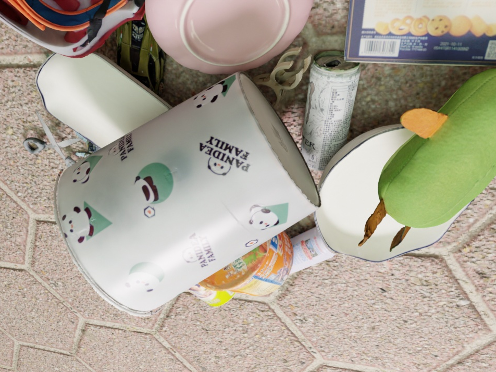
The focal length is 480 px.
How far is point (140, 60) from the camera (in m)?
0.632
